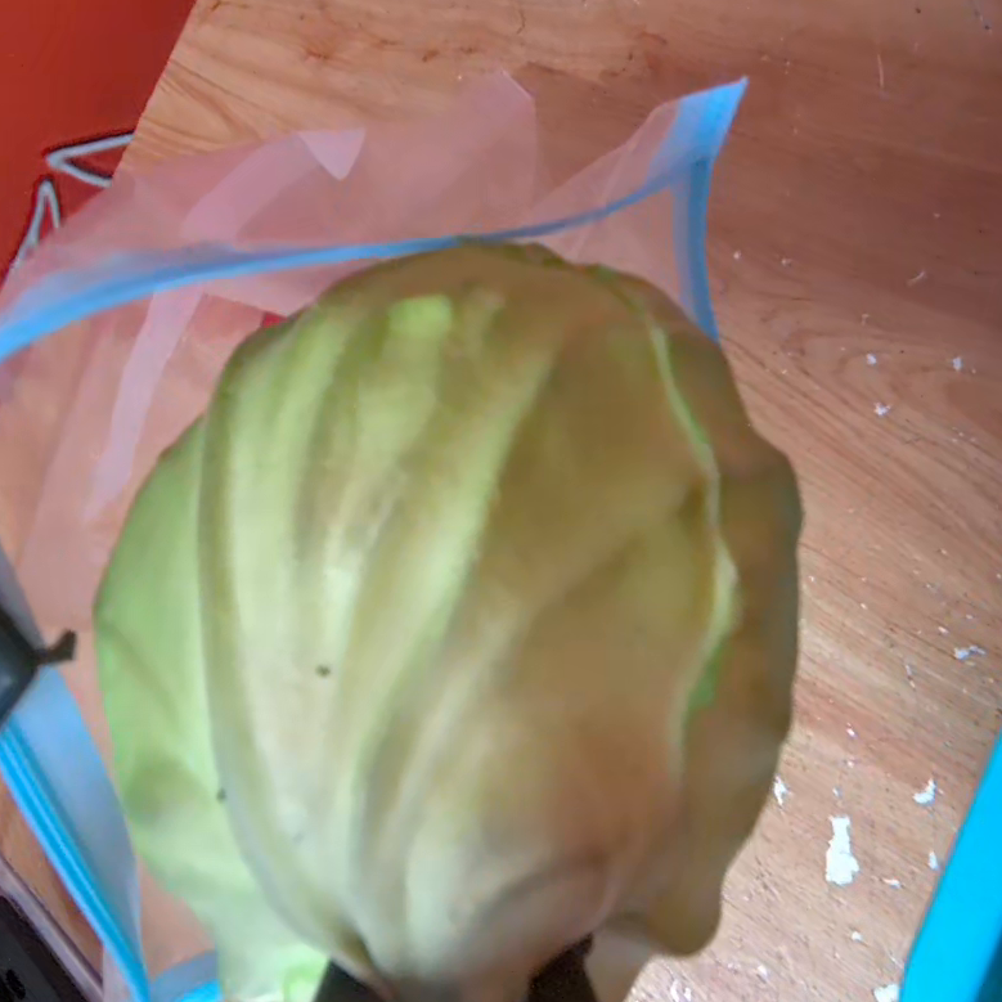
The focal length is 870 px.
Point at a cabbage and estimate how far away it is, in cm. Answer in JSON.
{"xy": [452, 589], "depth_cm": 7.7}
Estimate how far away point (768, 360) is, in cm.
33.2
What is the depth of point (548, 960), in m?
0.079
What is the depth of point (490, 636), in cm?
7.7
